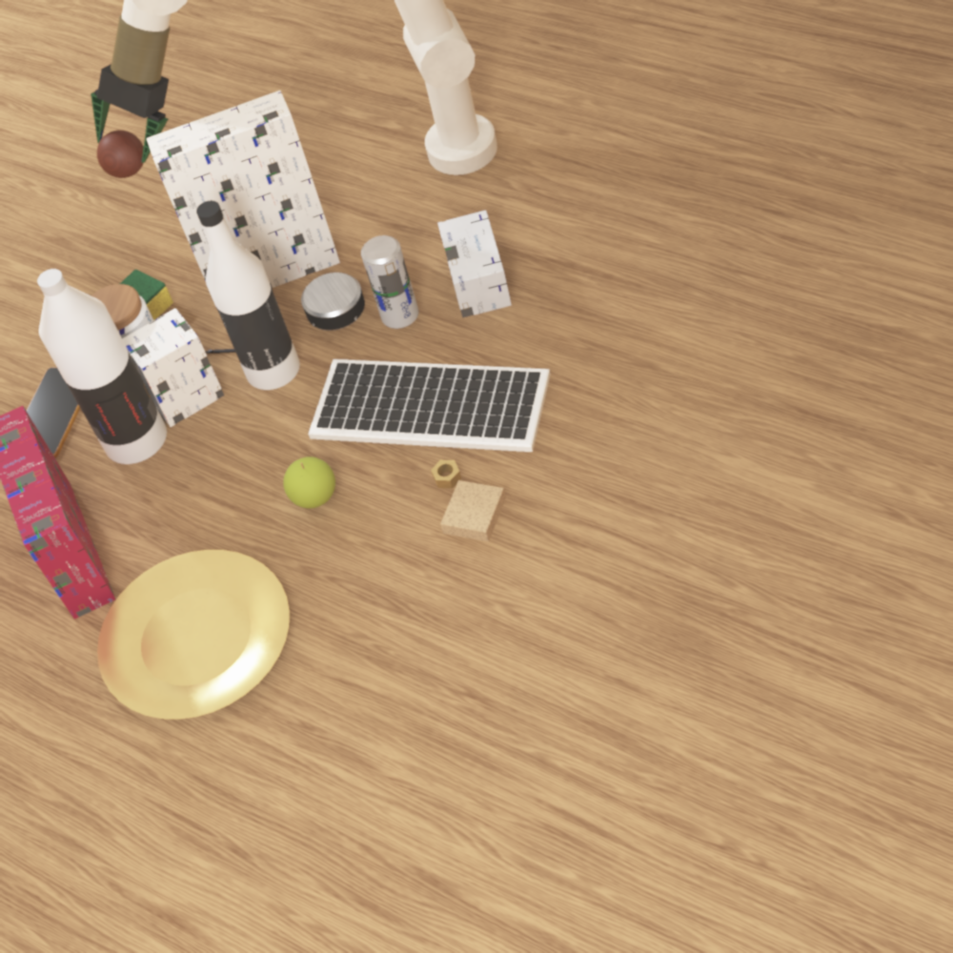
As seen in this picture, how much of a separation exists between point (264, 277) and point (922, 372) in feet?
2.770

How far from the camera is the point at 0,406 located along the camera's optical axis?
2.280m

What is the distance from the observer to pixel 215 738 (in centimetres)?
189.2

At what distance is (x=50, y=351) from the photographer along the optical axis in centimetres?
201.3

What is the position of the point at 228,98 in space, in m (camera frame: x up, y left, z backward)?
(0.608, 0.399, -2.614)

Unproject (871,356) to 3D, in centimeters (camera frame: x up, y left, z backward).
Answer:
(15.2, -50.3, -207.0)

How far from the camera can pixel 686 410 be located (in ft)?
6.786

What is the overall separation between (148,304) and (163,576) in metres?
0.464

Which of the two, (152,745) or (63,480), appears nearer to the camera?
(152,745)

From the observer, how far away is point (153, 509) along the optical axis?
83.39 inches

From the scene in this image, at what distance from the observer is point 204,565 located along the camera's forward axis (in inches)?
80.04

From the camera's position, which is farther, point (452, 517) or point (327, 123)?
point (327, 123)

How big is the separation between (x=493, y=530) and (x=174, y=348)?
1.604 feet

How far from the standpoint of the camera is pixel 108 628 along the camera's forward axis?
6.550 feet

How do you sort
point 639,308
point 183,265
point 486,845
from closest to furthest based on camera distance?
point 486,845 → point 639,308 → point 183,265

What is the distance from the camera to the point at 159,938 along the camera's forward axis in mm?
1751

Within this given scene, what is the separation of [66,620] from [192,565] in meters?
0.172

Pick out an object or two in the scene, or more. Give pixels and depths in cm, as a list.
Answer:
- box [473, 511]: 200.1 cm
